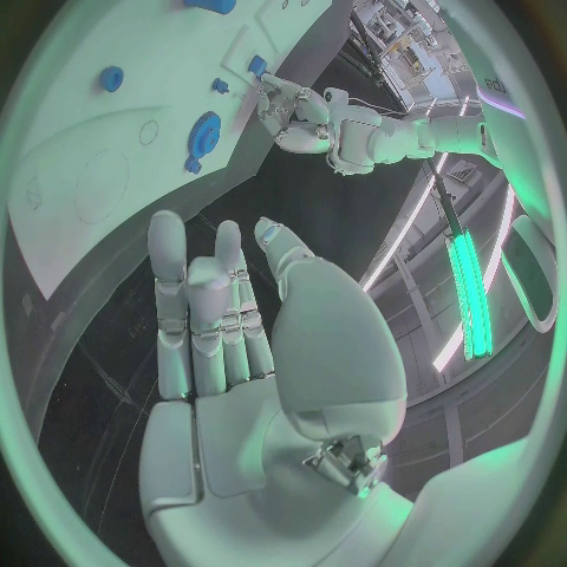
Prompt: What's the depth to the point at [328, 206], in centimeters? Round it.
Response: About 109 cm

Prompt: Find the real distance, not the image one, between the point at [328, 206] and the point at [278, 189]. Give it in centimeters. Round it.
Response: About 39 cm

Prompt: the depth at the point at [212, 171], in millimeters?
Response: About 309 mm

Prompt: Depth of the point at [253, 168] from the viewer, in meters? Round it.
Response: About 0.63 m

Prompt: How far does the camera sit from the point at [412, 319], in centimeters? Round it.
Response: About 206 cm

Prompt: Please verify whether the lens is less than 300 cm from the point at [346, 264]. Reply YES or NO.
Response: YES

